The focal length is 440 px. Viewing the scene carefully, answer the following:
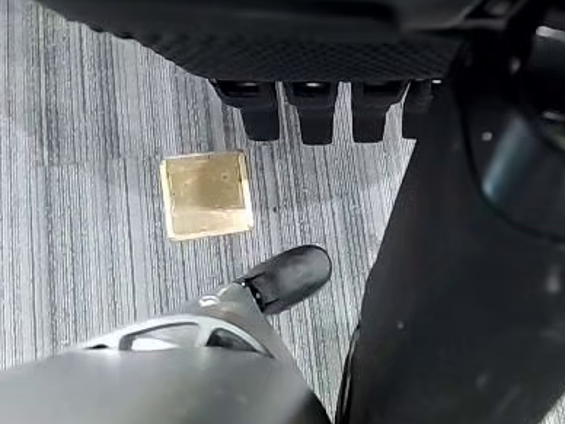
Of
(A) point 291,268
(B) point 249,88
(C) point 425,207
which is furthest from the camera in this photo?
(A) point 291,268

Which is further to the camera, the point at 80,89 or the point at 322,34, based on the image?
the point at 80,89

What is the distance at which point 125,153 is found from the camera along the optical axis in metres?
0.662

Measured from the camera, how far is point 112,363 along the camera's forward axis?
97 mm

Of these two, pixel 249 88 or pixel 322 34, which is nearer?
pixel 322 34

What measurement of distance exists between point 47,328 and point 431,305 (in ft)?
2.225

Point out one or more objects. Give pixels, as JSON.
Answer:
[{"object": "small brass-coloured plate", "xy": [208, 197]}, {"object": "floor", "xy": [37, 124]}]

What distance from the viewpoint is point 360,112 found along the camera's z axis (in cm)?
13.2

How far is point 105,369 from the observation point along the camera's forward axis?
9.4cm

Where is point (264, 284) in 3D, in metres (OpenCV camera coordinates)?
(-0.023, 0.098, 0.611)

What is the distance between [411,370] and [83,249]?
2.125 ft

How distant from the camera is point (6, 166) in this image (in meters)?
0.669

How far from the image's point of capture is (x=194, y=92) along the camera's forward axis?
0.670 m

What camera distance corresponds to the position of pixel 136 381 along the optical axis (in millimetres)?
90

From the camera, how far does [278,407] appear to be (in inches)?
3.78

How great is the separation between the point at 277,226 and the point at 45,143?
341 millimetres

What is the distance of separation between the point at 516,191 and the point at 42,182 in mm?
713

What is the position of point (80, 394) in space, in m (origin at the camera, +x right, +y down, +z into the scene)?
(-0.034, 0.031, 0.084)
